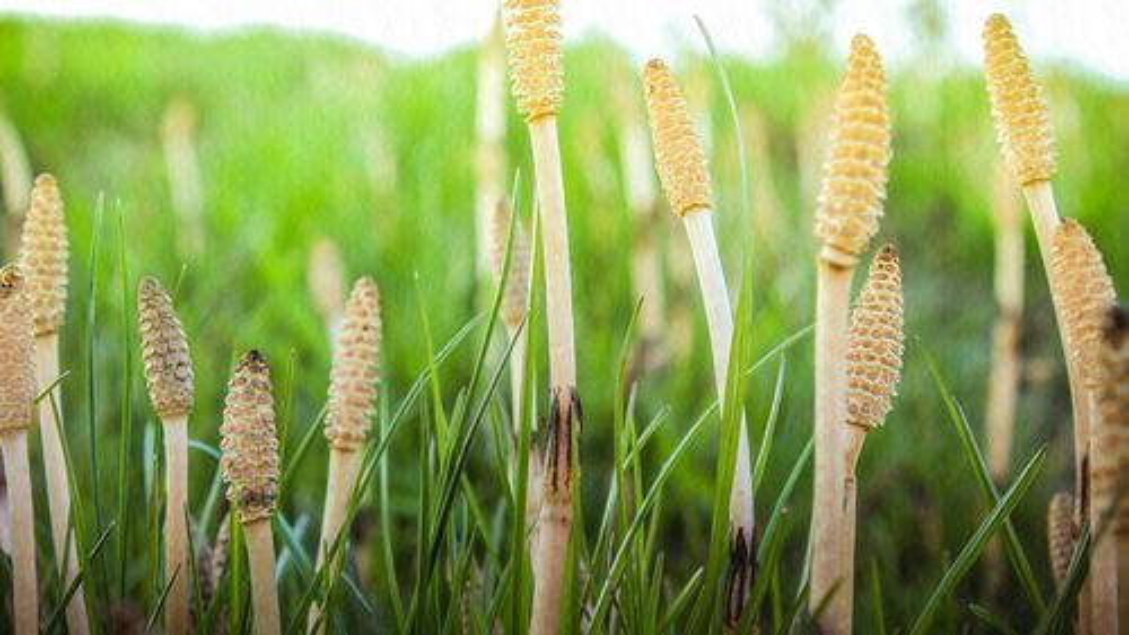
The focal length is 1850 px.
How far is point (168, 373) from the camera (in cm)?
28.1
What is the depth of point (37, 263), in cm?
29.9
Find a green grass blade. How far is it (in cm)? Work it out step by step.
Position in the image: (987, 486)
Endpoints: (920, 342), (1042, 615)
Size in the image = √((1042 - 920)² + (615 - 342)²) = 299 px
Actual size ≈ 4.9 cm
Distance = focal length × actual size / size in the image = 1850 × 4.9 / 299 = 30.3 cm
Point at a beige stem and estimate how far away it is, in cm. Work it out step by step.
Position in the image: (1073, 371)
Endpoints: (1042, 181), (1087, 629)
Size in the image = √((1087 - 1042)² + (629 - 181)²) = 450 px
Actual size ≈ 6.9 cm
Distance = focal length × actual size / size in the image = 1850 × 6.9 / 450 = 28.4 cm
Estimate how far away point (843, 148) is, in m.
0.243
